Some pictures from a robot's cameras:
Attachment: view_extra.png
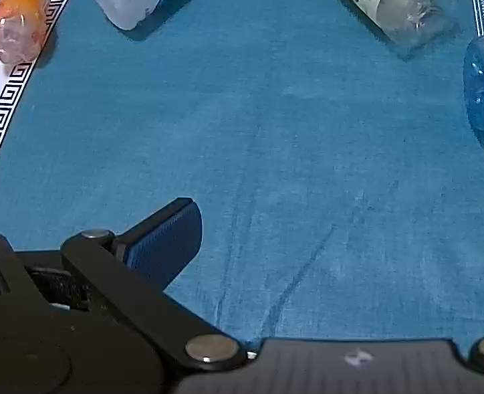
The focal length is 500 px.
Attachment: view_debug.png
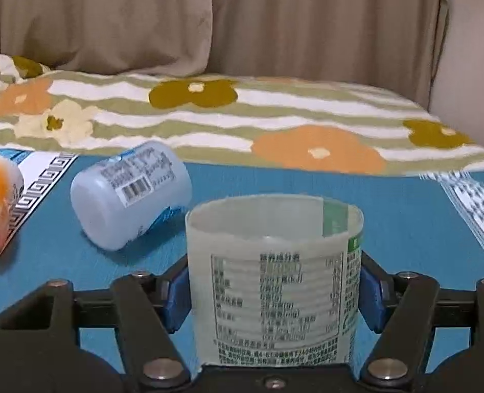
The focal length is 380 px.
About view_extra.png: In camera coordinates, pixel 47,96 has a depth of forty-one centimetres.
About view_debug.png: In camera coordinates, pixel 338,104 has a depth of one hundred eight centimetres.
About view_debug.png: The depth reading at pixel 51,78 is one hundred twelve centimetres.
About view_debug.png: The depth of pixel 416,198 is thirty-five centimetres.
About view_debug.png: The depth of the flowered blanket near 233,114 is ninety-seven centimetres.
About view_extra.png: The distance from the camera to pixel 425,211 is thirty-one centimetres.
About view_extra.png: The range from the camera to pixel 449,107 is thirty-three centimetres.
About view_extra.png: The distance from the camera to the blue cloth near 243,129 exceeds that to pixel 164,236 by twenty-four centimetres.
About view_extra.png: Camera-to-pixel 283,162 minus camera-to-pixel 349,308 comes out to five centimetres.
